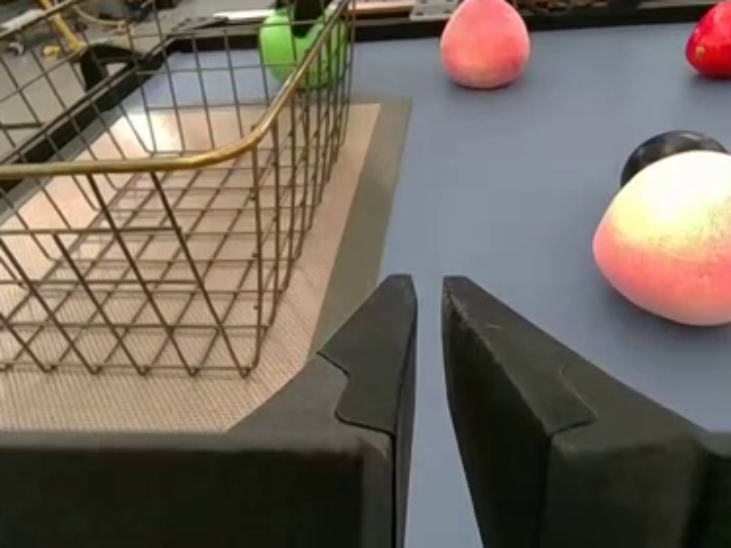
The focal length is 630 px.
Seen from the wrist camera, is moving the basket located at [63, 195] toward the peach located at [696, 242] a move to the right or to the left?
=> right
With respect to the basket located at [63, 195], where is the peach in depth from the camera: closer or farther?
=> closer
